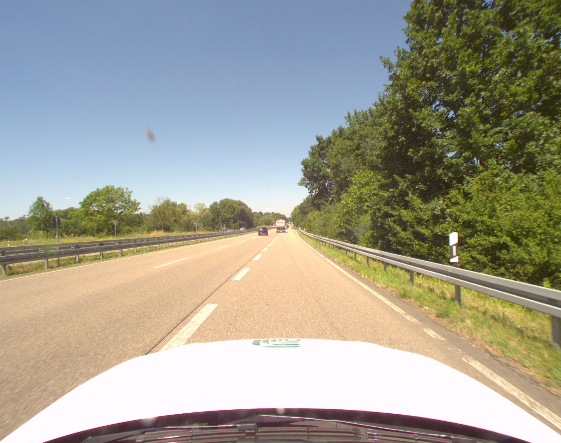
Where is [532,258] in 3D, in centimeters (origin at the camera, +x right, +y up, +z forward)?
(536, -78, 662)

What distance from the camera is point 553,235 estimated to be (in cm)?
643

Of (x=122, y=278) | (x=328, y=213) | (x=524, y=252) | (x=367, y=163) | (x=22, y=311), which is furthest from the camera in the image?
(x=328, y=213)

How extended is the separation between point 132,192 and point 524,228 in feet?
179

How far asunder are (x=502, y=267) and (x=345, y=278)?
3853 mm

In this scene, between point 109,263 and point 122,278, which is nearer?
point 122,278

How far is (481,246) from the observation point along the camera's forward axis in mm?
7848

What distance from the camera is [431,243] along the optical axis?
1013cm

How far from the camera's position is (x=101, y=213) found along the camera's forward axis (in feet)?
168

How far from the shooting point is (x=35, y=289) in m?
8.10

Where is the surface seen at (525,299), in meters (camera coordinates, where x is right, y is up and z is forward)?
(3.11, -0.99, 3.94)

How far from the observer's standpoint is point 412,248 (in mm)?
10802

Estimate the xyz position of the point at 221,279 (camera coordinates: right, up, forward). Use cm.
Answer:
(-183, -175, 919)

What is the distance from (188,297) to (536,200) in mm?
8796

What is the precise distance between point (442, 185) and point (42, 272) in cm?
1617

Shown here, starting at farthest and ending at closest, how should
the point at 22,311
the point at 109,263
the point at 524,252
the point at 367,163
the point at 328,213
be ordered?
1. the point at 328,213
2. the point at 367,163
3. the point at 109,263
4. the point at 524,252
5. the point at 22,311

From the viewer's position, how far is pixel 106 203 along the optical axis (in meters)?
54.8

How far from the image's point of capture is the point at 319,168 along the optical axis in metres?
37.9

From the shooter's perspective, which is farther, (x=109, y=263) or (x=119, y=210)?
(x=119, y=210)

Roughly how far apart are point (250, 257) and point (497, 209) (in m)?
11.6

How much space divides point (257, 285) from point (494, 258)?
249 inches

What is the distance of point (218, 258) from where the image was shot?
16.1m

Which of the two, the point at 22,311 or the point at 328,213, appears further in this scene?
the point at 328,213
